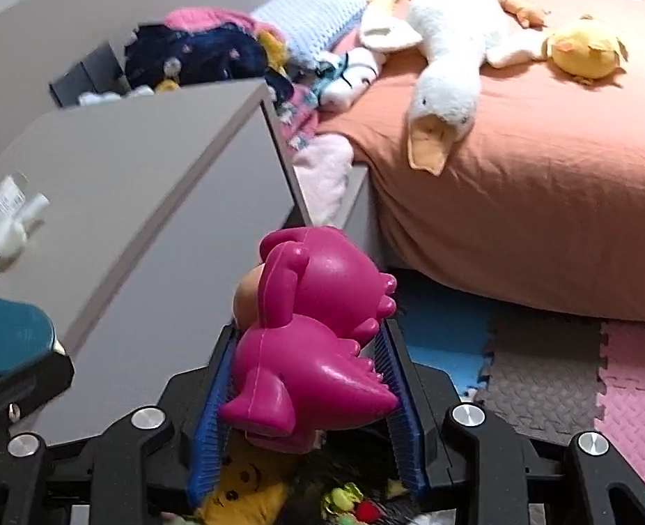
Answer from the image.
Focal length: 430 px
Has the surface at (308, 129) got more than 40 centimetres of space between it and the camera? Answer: yes
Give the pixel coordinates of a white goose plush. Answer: (456, 38)
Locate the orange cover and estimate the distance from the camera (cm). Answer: (623, 150), 65.0 centimetres
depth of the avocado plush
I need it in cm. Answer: not in this picture
